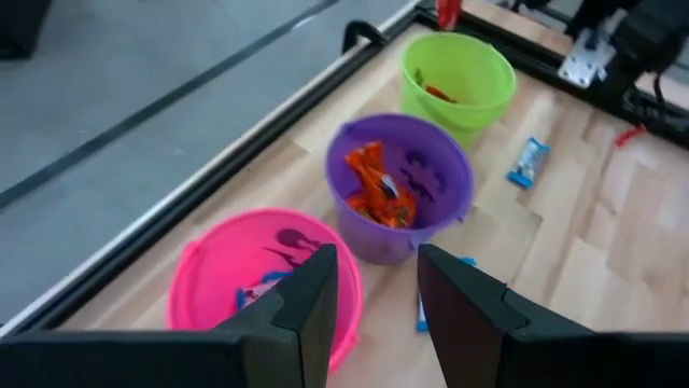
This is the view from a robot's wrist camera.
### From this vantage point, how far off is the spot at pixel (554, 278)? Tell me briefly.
Somewhere near 41.8 centimetres.

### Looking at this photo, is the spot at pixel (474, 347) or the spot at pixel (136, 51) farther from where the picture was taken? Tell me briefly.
My answer is the spot at pixel (136, 51).

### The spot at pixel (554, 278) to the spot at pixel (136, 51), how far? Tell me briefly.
I'd say 216.7 centimetres.

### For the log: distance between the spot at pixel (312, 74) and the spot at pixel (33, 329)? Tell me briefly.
About 169.9 centimetres.

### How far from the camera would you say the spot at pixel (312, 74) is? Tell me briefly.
It's 184.0 centimetres away.

